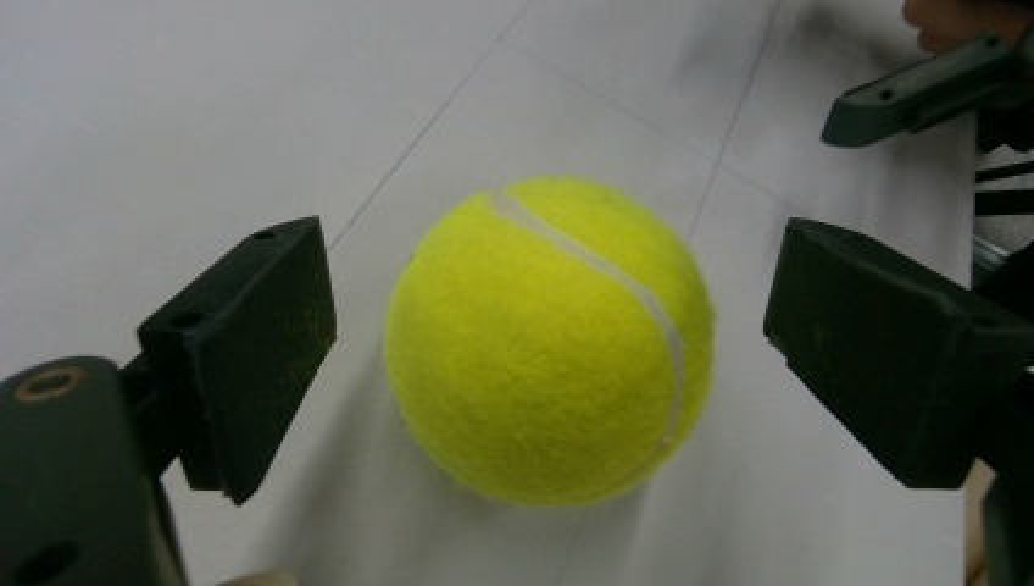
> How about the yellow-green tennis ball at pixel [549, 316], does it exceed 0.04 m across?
yes
